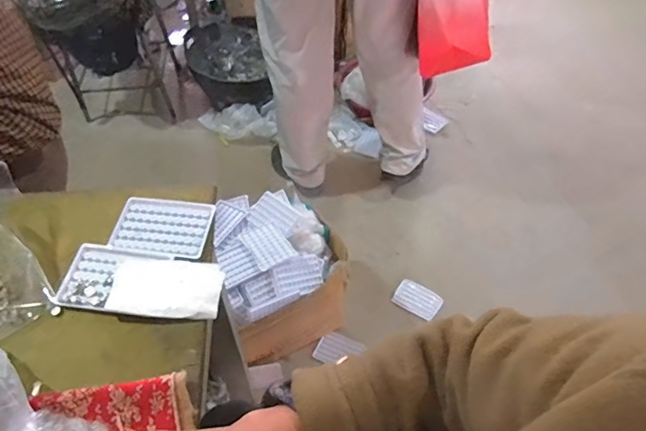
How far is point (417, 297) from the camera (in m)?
1.364
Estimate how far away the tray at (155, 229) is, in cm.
65.1
